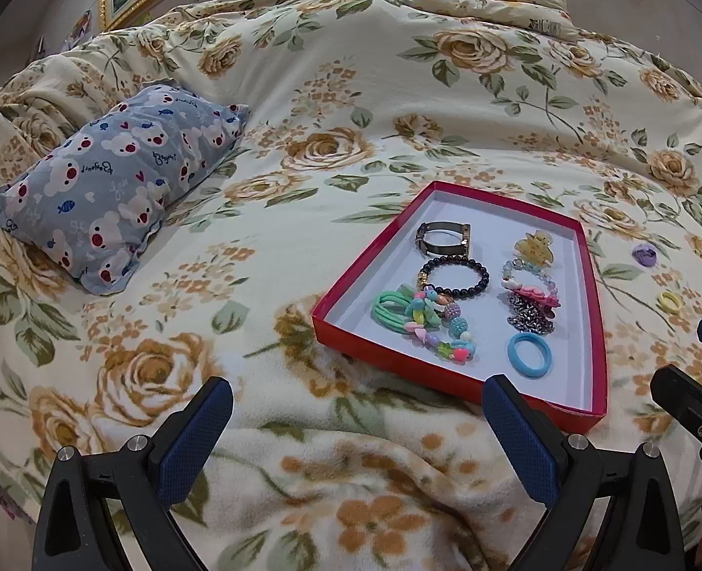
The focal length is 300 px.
Which is at a greater distance from the camera, the red tray @ (451, 385) or the surface at (235, 270)? Answer: surface at (235, 270)
depth of the floral blanket @ (303, 471)
I need it in cm. Just the number. Answer: 15.4
At which pixel can you see a bear-print pillow, and how far away, in cm? Answer: (116, 186), 36.0 centimeters
